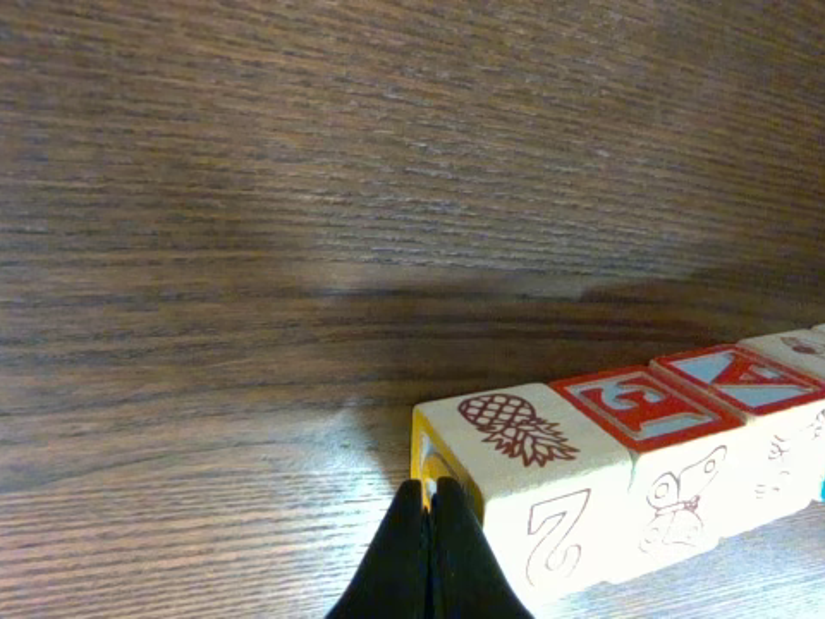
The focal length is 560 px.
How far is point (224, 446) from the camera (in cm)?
9.9
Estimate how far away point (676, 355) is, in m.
0.14
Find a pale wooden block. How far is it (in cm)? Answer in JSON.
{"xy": [542, 470], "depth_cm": 9.2}
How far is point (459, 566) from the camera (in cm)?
6.5
